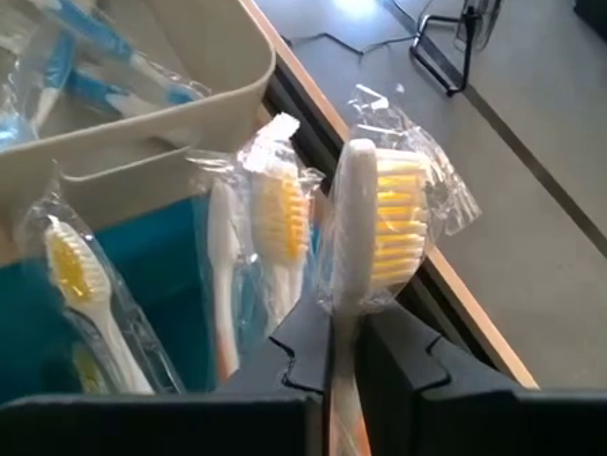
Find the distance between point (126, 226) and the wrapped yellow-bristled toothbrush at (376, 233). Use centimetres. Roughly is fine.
The segment joining point (126, 226) and the wrapped yellow-bristled toothbrush at (376, 233) has a length of 11 centimeters.
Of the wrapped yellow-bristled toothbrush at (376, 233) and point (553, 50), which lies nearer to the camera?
Of the wrapped yellow-bristled toothbrush at (376, 233) and point (553, 50), the lower depth value goes to the wrapped yellow-bristled toothbrush at (376, 233).
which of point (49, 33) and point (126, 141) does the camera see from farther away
Between point (126, 141) and point (49, 33), the one that lies farther from the camera is point (49, 33).
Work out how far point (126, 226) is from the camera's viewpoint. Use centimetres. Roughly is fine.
From the viewpoint of this photo, point (126, 226) is 16 centimeters away.
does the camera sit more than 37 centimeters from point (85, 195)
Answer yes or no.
no
